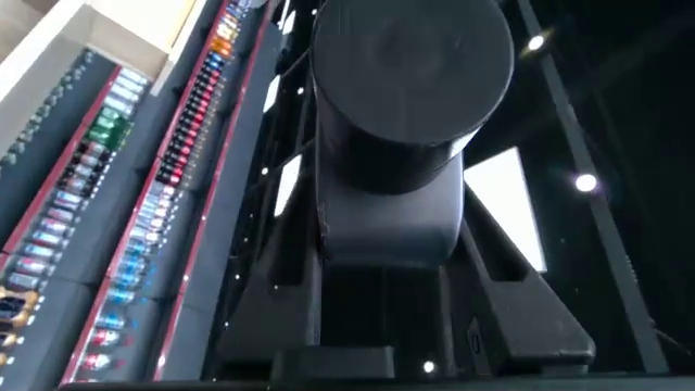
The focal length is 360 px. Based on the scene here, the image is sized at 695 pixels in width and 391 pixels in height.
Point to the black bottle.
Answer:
(84, 172)

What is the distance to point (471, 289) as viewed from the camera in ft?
0.287

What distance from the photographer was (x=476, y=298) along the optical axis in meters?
0.085
